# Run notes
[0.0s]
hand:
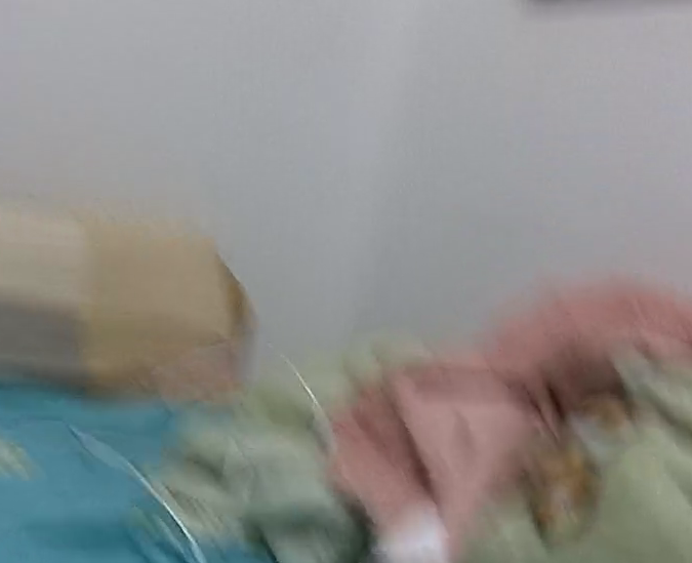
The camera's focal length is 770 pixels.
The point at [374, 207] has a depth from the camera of 1.47 m.
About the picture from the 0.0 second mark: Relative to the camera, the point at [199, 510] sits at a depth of 0.68 m.
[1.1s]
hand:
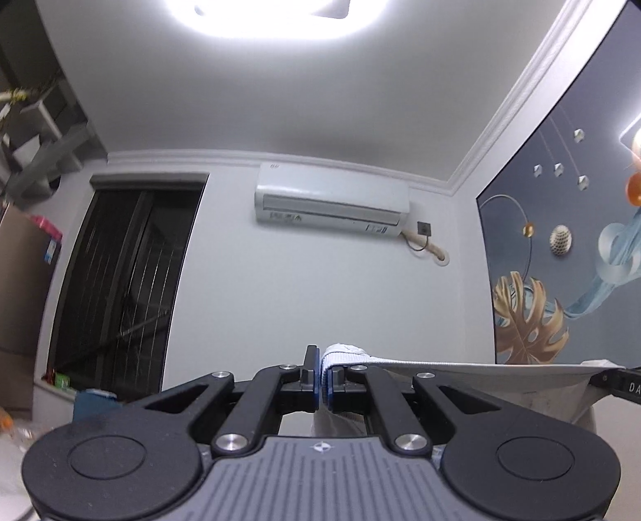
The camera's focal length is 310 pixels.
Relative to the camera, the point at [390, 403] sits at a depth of 0.07 m.
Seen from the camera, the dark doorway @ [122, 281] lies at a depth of 1.58 m.
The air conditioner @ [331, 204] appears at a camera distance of 1.51 m.
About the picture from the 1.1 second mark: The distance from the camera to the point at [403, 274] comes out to 1.63 m.
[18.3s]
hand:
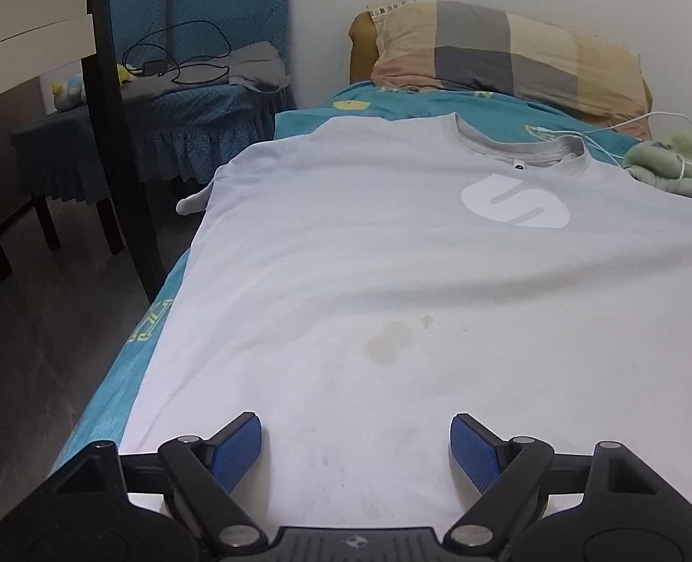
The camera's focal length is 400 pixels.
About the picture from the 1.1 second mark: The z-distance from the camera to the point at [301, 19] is 0.95 m.
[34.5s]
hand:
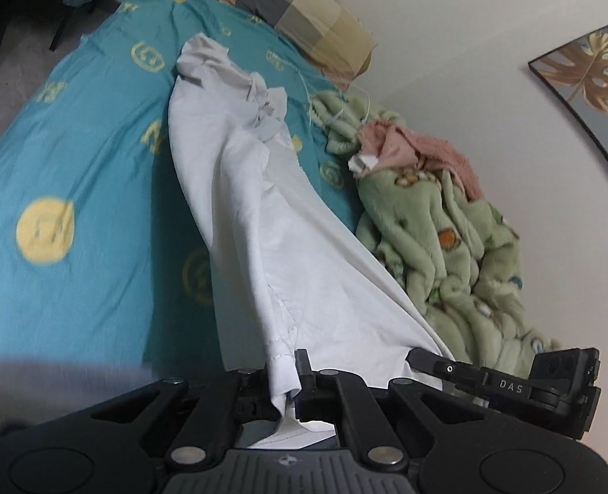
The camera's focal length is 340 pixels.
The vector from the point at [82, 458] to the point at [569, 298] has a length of 1.07 m.
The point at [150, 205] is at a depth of 0.37 m.
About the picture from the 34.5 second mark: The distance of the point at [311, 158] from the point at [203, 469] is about 0.74 m.
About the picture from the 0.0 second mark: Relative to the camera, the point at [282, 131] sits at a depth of 1.36 m.
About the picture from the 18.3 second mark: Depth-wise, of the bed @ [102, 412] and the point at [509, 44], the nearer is the bed @ [102, 412].
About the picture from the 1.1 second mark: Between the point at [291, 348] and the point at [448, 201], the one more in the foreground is the point at [291, 348].
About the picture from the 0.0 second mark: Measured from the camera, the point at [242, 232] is 1.34 m away.
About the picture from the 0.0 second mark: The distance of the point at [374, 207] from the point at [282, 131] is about 0.24 m.
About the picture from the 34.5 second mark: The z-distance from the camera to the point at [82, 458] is 0.05 m.
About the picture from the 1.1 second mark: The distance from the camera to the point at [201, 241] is 1.58 m.
